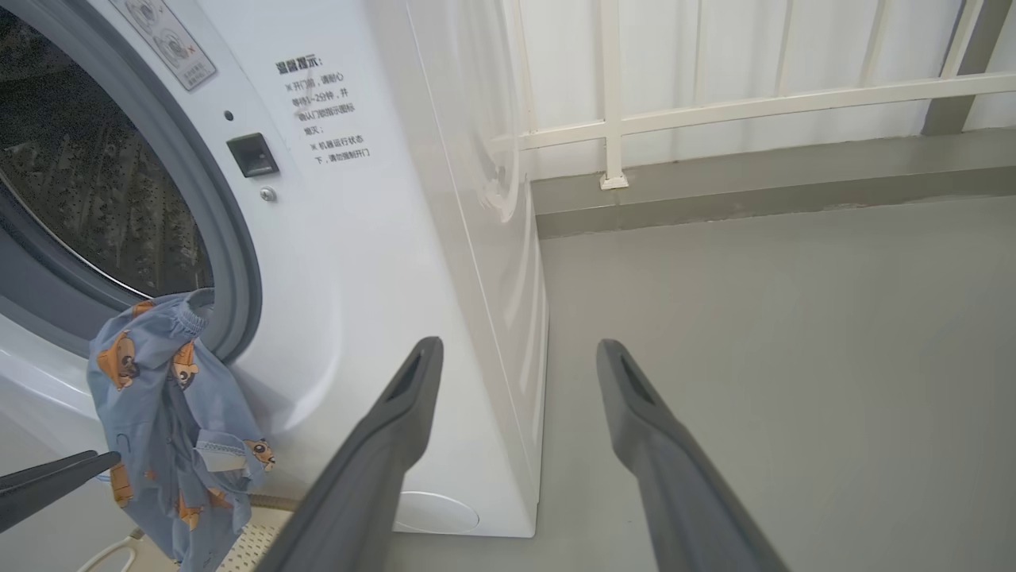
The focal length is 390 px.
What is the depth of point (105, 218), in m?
0.46
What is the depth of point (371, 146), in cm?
18.2
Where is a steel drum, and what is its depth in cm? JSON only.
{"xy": [78, 175], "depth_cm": 43.5}
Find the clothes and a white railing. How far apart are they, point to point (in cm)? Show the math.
Clothes: pixel (166, 414), depth ≈ 31.7 cm
White railing: pixel (717, 114), depth ≈ 85.6 cm
Gap across the image ≈ 90.2 cm
Depth gap = 85.6 − 31.7 = 53.9 cm
Total distance = √(gap across the image² + depth gap²) = √(90.2² + 53.9²) = 105.1 cm
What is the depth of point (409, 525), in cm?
41.5
